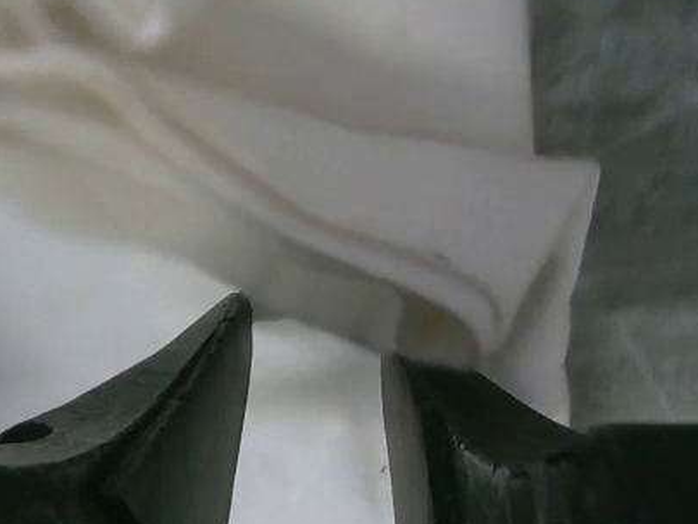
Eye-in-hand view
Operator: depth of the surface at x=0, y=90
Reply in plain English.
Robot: Roughly 135 mm from the viewpoint.
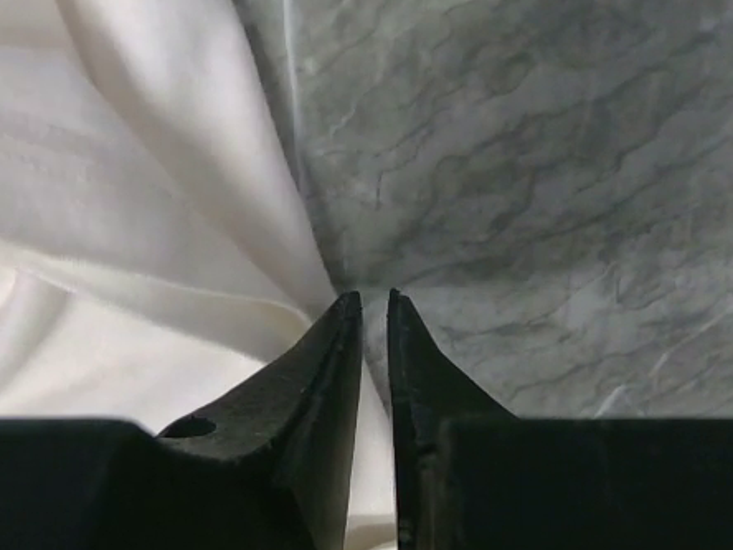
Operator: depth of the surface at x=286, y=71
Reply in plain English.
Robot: Roughly 135 mm from the viewpoint.
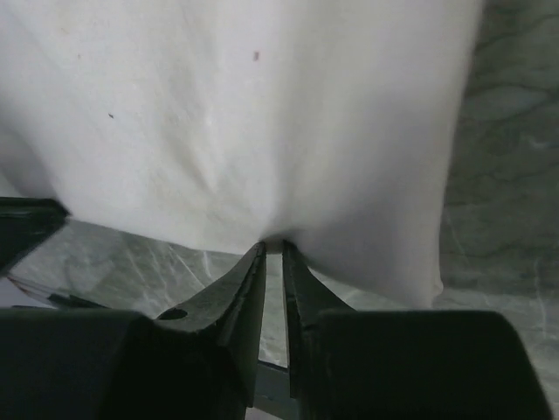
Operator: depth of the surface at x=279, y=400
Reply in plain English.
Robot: Roughly 312 mm from the viewpoint.
